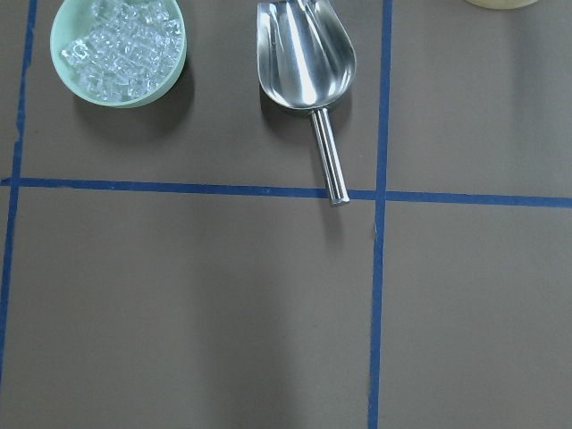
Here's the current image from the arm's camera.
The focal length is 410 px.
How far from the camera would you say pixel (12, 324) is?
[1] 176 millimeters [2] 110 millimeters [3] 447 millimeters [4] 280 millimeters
[3] 447 millimeters
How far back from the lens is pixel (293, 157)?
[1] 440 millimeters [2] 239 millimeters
[1] 440 millimeters
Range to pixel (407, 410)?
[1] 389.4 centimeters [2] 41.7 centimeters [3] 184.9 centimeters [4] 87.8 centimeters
[2] 41.7 centimeters
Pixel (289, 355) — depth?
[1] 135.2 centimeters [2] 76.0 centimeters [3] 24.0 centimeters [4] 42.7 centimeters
[4] 42.7 centimeters
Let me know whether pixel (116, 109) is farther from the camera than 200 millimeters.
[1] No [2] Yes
[2] Yes
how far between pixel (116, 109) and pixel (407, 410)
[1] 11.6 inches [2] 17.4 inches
[2] 17.4 inches
